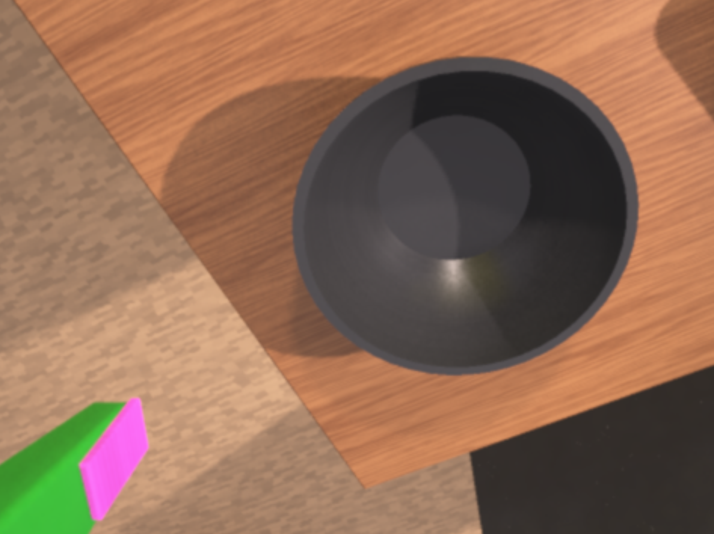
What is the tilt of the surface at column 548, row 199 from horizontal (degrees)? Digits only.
47
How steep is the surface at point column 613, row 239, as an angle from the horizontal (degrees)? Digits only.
80
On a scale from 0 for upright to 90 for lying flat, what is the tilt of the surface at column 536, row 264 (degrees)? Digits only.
37
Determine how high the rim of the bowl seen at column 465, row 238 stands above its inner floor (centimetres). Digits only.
5.5
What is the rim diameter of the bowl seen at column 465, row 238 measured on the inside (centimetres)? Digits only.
14.0
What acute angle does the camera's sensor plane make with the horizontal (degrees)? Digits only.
28
